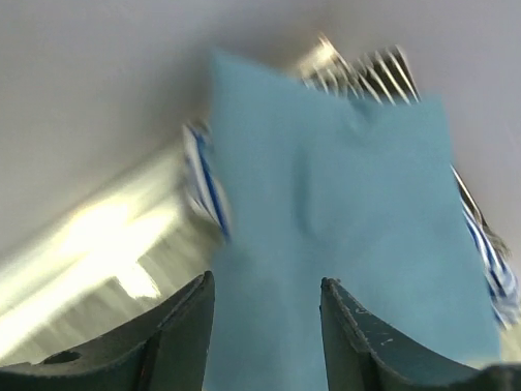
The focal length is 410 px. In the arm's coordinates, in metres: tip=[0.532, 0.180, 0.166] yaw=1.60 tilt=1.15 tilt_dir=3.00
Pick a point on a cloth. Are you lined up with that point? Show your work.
Cloth: pixel (340, 187)
Spot straight below the gripper: (224, 299)
Offset right in the image ≈ 0.065 m
Offset up in the image ≈ 0.067 m
Image right, in the arm's axes = (cos(yaw), sin(yaw)) = (cos(1.60), sin(1.60)) = (-0.029, 1.000)
Image up, in the arm's axes = (-sin(yaw), cos(yaw)) = (-1.000, -0.029)
Move = offset right × image right + offset up × image up = 0.065 × (-0.029, 1.000) + 0.067 × (-1.000, -0.029) = (-0.069, 0.063) m
Goal = tip + move = (0.532, 0.180) + (-0.069, 0.063) = (0.463, 0.243) m
Distance to move = √((-0.069)² + 0.063²) = 0.093 m
Lined up (within 0.02 m)? 0.093 ≥ 0.02, so no
